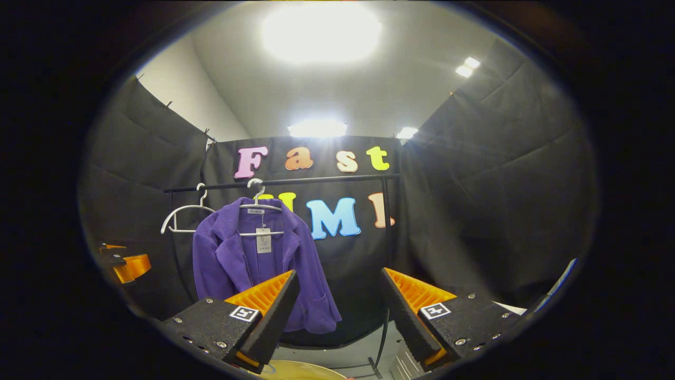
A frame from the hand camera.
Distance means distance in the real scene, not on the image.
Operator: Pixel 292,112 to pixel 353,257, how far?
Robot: ~2679 mm
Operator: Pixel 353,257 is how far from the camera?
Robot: ~1040 mm
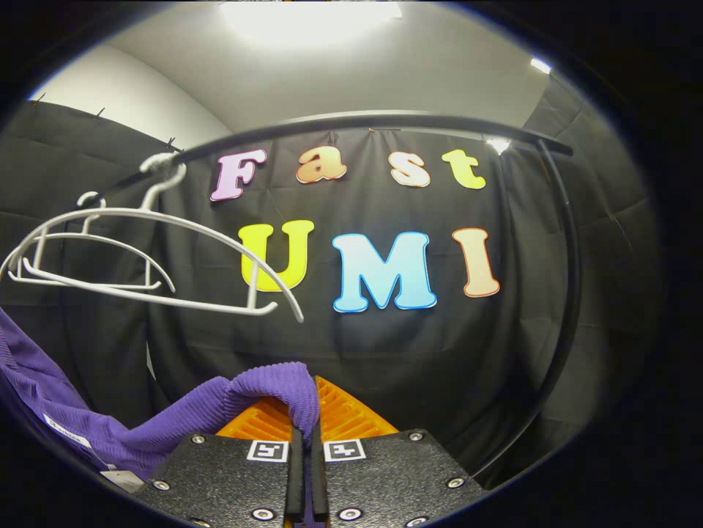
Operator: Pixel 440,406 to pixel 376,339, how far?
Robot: ~396 mm
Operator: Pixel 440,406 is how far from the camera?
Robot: ~653 mm
